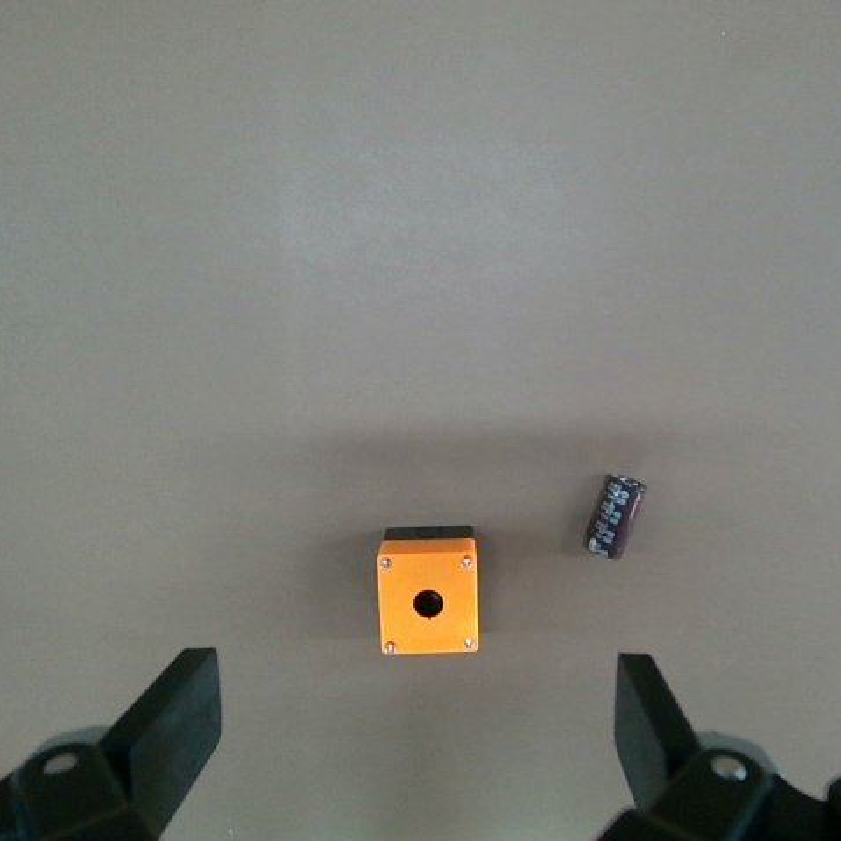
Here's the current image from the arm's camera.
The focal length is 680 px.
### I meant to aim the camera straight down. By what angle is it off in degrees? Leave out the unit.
10

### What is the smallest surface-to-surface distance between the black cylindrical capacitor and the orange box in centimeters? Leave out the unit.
9.1

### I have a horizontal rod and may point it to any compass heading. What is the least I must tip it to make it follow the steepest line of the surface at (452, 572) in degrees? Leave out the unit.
3

